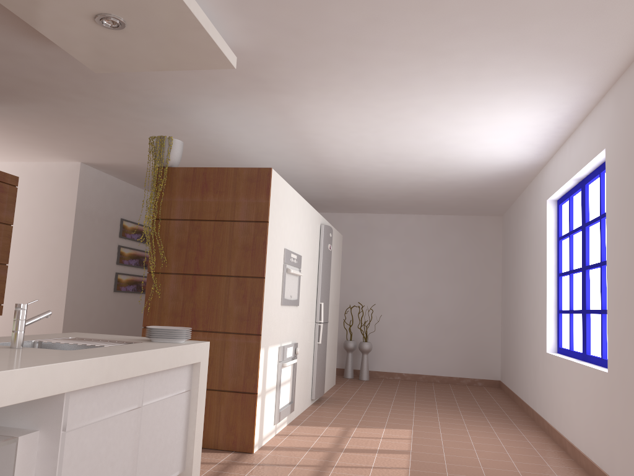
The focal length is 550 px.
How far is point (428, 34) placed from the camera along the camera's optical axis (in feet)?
9.67

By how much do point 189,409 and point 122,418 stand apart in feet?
2.23

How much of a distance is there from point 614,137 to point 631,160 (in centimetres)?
36

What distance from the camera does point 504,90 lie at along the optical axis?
3.63 meters

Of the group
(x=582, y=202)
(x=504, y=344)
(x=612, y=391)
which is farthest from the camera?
(x=504, y=344)

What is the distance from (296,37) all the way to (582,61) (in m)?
1.65

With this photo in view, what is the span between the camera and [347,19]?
2.84 meters

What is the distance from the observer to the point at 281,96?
3.94m

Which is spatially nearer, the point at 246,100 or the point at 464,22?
the point at 464,22

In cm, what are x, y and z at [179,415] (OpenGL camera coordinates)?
(-69, -88, -273)

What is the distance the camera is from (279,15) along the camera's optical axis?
2.83 meters

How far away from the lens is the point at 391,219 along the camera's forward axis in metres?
8.52

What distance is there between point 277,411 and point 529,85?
117 inches

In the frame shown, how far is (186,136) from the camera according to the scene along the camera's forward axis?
16.5 feet

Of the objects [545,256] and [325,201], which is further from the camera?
[325,201]

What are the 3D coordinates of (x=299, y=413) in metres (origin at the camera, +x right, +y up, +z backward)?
(-0.17, -1.65, -5.16)

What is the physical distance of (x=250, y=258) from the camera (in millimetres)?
3926

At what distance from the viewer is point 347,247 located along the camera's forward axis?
859 cm

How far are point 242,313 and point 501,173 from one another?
3324 millimetres

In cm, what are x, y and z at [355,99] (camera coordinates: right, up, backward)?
(28, 99, -392)

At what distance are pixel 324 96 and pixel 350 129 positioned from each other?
0.75m

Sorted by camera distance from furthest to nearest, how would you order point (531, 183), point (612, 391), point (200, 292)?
point (531, 183) → point (200, 292) → point (612, 391)

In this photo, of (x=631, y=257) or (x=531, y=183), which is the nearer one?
(x=631, y=257)
